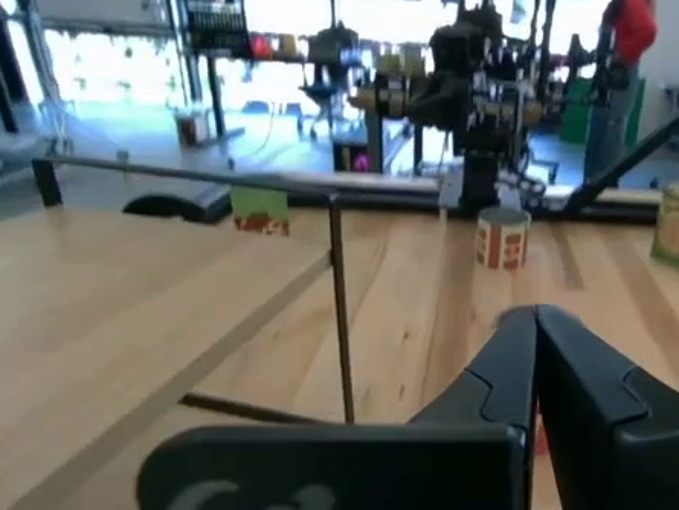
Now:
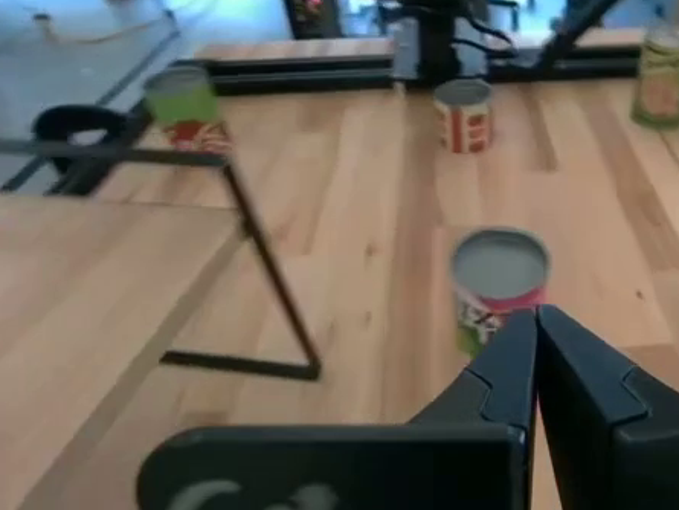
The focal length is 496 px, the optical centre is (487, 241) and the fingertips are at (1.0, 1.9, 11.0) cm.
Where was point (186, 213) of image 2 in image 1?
[284, 240]
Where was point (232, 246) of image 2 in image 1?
[315, 272]
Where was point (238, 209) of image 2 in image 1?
[328, 242]
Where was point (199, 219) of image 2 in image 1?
[294, 244]
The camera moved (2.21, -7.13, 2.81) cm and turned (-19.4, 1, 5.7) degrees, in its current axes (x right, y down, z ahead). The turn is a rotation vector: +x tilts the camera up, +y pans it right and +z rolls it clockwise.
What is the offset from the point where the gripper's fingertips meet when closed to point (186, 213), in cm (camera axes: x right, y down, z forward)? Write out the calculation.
Match in image 1: (284, 240)
Lens distortion: small
Without the rotation = (284, 240) rotated by (19.4, -1, -5.7) degrees = (255, 88)
Shift in y = 88 - 213 = -125 px
Pixels from centre = 88 - 241 = -153 px
Depth = (focal length · move down - pixels from centre · move ahead) / shift = (496 · (-7.13) - (-153) · 2.81) / (-125) = (-3536.48 - (-429.93)) / (-125) = -3106.55 / (-125) = 24.9 cm
Right of the camera = (x - centre x) · depth / focal length = (186 - 487) · 24.9 / 496 = -15.1 cm
Down from the camera = (y - centre y) · depth / focal length = (213 - 241) · 24.9 / 496 = -1.4 cm
From the fingertips = (right, down, depth) - fingertips = (-15.1, -1.4, 24.9) - (1.0, 1.9, 11.0) = (-16.1, -3.3, 13.9) cm
If I closed now, would that point be between the fingertips? no
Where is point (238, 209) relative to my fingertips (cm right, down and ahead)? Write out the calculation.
Match in image 1: (328, 242)
Lens distortion: small
Without the rotation = (328, 242) rotated by (19.4, -1, -5.7) degrees = (302, 85)
Shift in y = 85 - 209 = -124 px
Pixels from centre = 85 - 241 = -156 px
Depth = (focal length · move down - pixels from centre · move ahead) / shift = (496 · (-7.13) - (-156) · 2.81) / (-124) = (-3536.48 - (-438.36)) / (-124) = -3098.12 / (-124) = 25.0 cm
Right of the camera = (x - centre x) · depth / focal length = (238 - 487) · 25.0 / 496 = -12.6 cm
Down from the camera = (y - centre y) · depth / focal length = (209 - 241) · 25.0 / 496 = -1.6 cm
From the fingertips = (right, down, depth) - fingertips = (-12.6, -1.6, 25.0) - (1.0, 1.9, 11.0) = (-13.6, -3.5, 14.0) cm
If I closed now, would that point be between the fingertips? no
